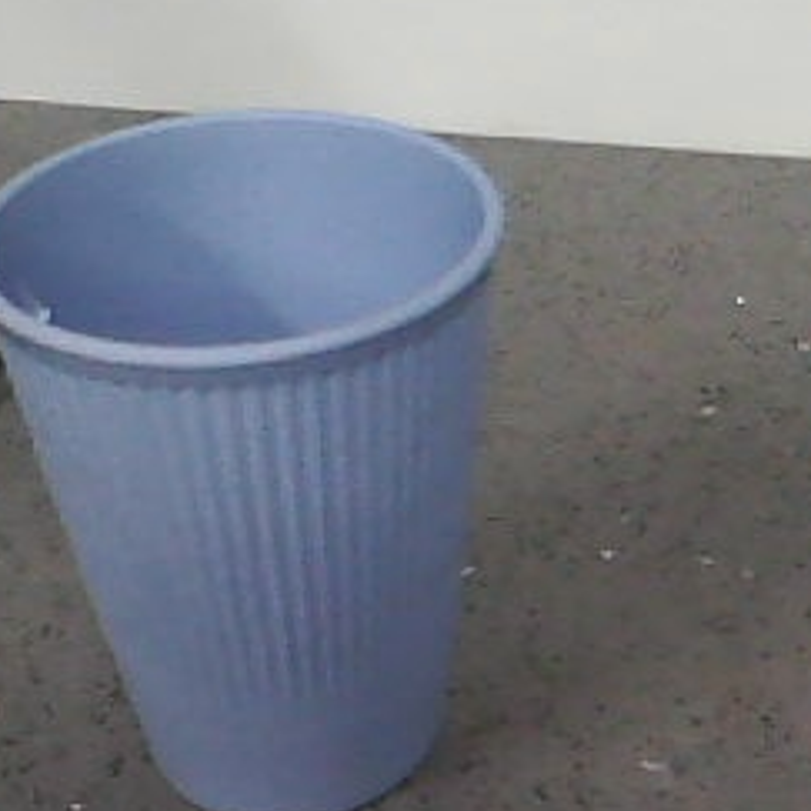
The cup, length end to end? (Unit: centimeters)
12.0 centimeters
How wide is the cup, so I know how far to open the claw? (Unit: centimeters)
6.7 centimeters
Need depth of the cup from the camera. (Unit: centimeters)
29.3 centimeters
